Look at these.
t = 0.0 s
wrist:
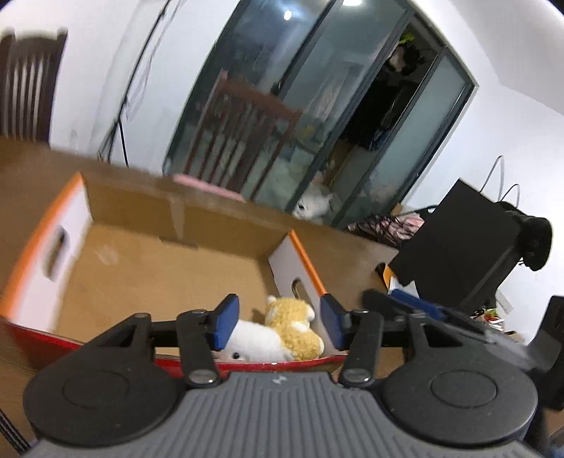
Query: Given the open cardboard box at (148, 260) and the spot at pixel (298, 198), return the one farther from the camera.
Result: spot at pixel (298, 198)
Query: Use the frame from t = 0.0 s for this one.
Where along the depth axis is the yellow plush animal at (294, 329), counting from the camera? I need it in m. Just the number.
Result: 0.270
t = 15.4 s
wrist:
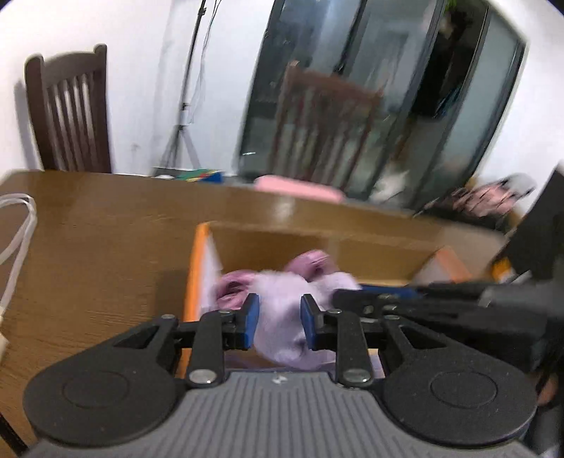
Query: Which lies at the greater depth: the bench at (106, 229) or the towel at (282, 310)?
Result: bench
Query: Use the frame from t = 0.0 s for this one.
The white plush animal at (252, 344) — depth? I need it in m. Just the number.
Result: 0.235
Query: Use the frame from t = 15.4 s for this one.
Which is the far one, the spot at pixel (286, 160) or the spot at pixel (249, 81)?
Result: spot at pixel (249, 81)
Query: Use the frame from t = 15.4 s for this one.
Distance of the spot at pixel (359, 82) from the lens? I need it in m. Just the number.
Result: 1.624
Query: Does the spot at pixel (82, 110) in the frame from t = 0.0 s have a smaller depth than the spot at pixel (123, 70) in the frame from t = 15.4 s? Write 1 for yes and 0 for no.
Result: 0
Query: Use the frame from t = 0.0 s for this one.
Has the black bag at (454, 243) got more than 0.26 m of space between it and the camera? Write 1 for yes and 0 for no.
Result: 1
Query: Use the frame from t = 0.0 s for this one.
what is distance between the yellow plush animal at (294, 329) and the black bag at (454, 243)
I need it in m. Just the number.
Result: 0.485
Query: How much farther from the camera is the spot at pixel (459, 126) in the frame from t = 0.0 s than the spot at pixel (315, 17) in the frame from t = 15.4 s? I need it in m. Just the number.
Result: 0.906
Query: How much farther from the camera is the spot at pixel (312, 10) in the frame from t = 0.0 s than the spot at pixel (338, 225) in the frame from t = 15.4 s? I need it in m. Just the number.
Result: 0.918
